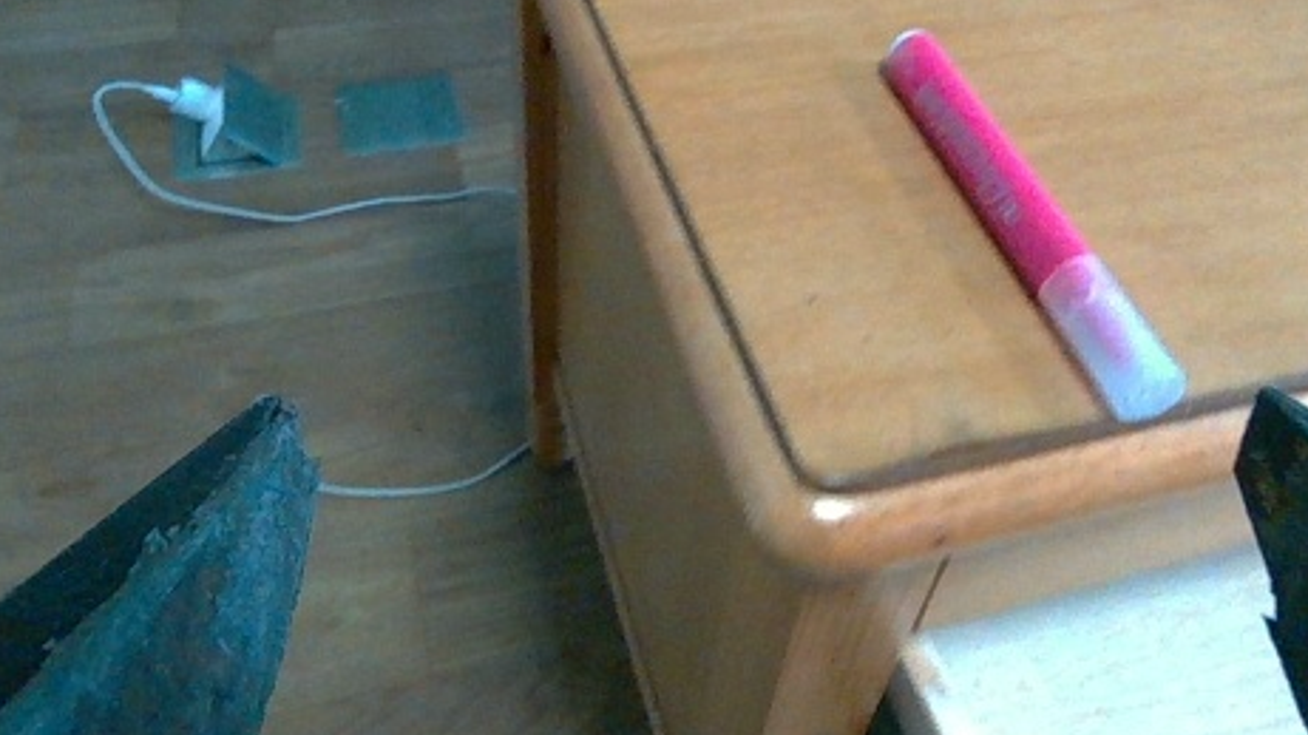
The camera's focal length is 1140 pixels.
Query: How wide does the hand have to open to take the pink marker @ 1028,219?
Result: about 18mm
